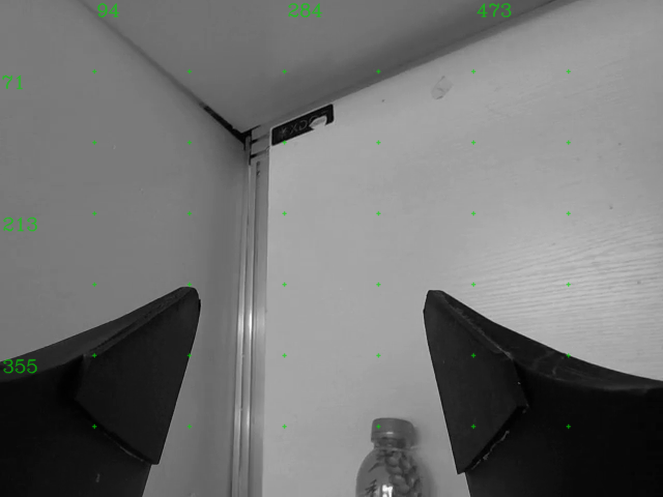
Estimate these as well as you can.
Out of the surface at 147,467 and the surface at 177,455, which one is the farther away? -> The surface at 177,455.
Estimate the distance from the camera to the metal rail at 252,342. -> Roughly 55.7 cm.
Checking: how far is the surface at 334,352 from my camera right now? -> About 46.9 cm.
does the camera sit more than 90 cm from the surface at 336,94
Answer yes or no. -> No
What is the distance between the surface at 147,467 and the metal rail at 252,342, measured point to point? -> Around 45.4 cm.
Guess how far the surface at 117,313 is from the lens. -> 45.3 cm or so.
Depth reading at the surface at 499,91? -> I'd say 46.7 cm.
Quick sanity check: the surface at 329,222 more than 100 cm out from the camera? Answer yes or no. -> No
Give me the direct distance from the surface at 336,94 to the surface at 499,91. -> Looks like 23.5 cm.
